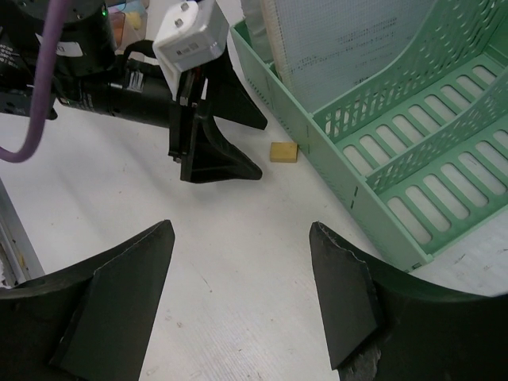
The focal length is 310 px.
the small yellow block @ [282, 152] side relative to gripper (left/right) - Right.
fingertip advance needed to reach the small yellow block @ [282, 152] - 19 cm.
